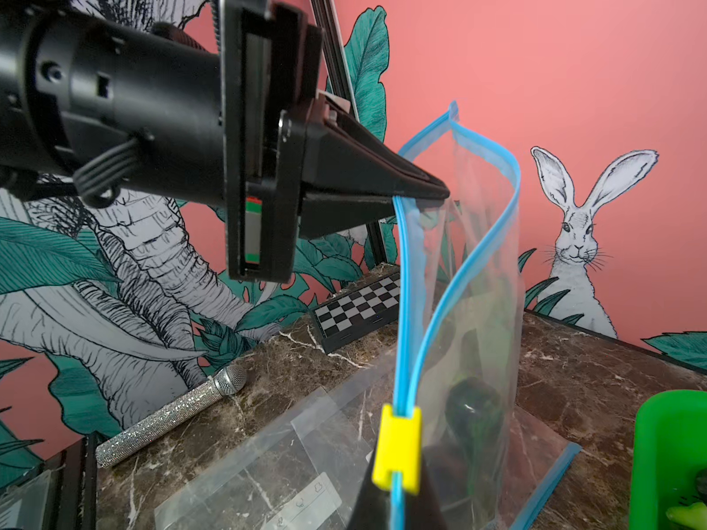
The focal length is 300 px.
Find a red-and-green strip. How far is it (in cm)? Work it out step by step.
Pixel: (252, 229)
Edges: (252, 264), (253, 197)
Span in the image = sqrt((253 - 252)^2 + (264 - 197)^2) = 67 px
Actual span: about 2.7 cm
Distance from the camera = focal length * actual span / span in the image = 300 * 2.7 / 67 = 12.1 cm
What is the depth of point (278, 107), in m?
0.110
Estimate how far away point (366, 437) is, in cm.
44.2
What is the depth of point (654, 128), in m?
0.382
